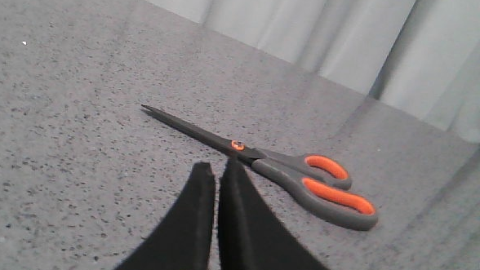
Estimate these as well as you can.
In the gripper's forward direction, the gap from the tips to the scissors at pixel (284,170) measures 16.4 centimetres.
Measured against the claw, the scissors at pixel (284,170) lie right.
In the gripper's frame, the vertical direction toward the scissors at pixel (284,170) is down.
